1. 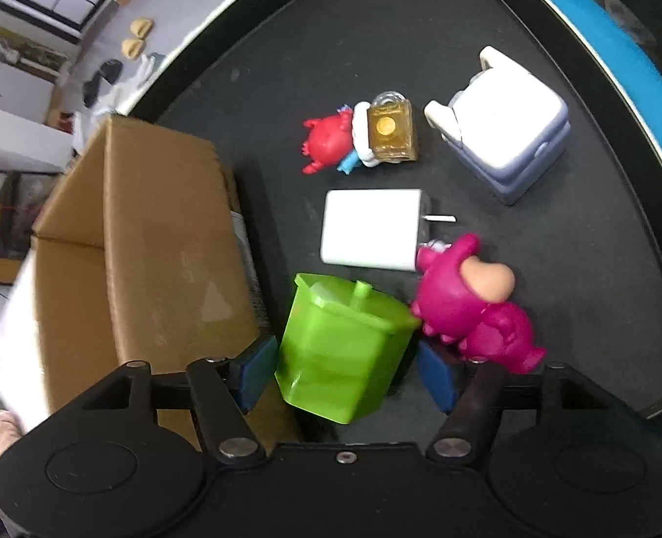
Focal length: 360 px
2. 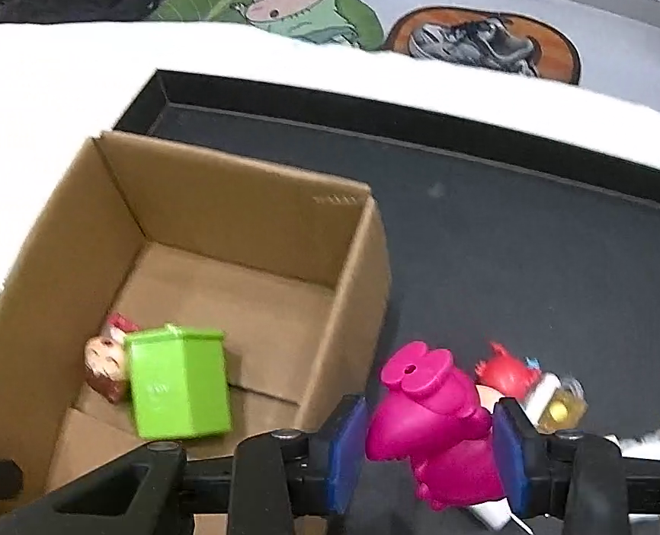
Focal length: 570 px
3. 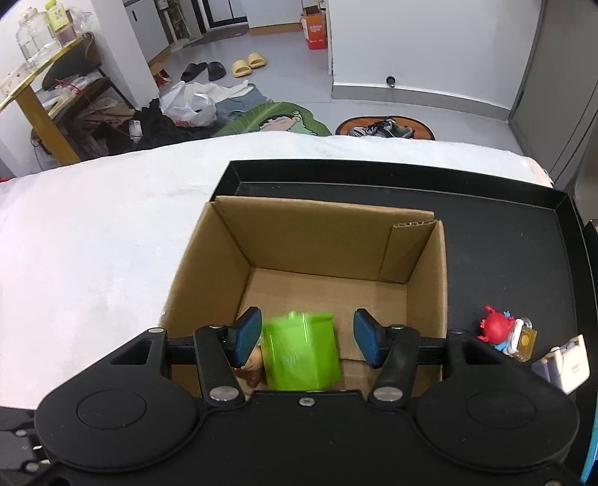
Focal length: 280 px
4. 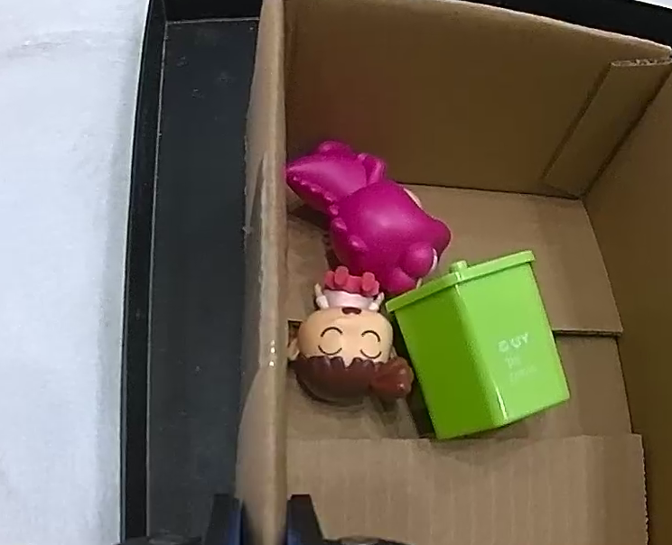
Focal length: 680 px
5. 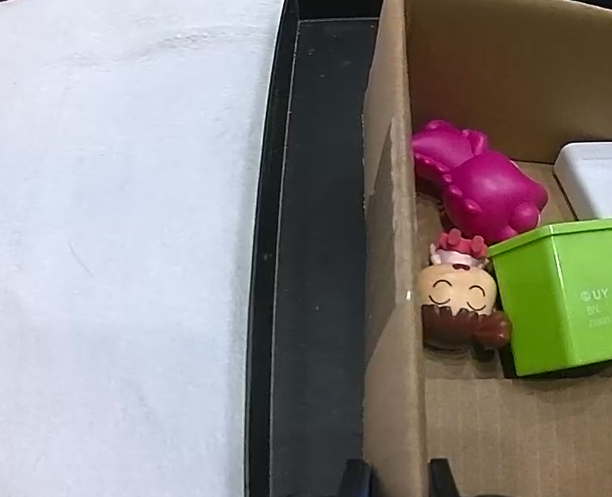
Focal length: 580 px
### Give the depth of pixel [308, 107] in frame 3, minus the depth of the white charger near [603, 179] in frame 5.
95.3 centimetres

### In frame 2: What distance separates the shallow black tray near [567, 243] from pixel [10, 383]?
Roughly 33.0 centimetres

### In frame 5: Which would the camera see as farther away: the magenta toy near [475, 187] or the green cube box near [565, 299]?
The magenta toy

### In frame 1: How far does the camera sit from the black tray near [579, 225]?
Roughly 13.5 centimetres

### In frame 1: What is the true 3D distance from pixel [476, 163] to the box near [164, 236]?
Roughly 14.2 centimetres

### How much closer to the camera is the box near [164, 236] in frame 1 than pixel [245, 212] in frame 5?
11.2 centimetres

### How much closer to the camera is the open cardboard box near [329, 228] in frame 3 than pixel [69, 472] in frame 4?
3.5 centimetres

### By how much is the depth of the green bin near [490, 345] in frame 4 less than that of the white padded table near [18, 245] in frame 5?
7.0 centimetres

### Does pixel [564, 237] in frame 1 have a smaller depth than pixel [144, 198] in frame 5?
Yes

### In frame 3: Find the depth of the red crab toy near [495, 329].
Roughly 18.3 centimetres

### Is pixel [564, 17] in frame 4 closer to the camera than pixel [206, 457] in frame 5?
No

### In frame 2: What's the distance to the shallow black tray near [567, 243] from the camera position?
Roughly 33.4 centimetres

